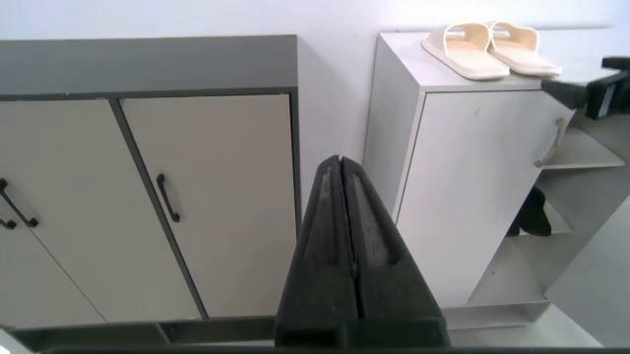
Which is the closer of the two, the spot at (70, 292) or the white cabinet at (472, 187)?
The white cabinet at (472, 187).
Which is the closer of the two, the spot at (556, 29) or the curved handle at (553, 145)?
The curved handle at (553, 145).
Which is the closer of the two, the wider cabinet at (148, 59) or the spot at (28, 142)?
The spot at (28, 142).
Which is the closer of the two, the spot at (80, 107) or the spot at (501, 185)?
The spot at (80, 107).
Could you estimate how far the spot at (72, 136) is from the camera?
47.8 centimeters.
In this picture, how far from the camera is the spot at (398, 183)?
57.3 centimeters.
